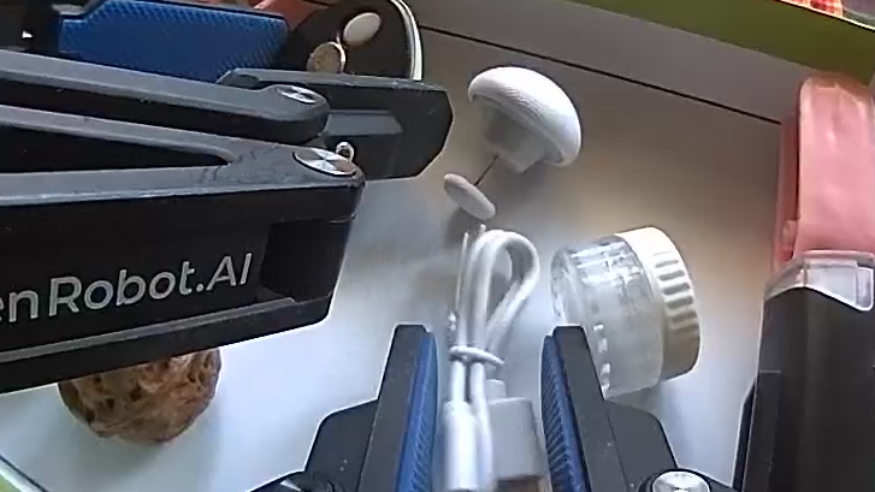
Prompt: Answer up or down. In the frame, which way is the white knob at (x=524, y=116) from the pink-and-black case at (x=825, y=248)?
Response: up

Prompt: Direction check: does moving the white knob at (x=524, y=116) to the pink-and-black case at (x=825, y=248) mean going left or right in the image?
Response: right

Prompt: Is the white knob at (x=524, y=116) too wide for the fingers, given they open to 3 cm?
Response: no

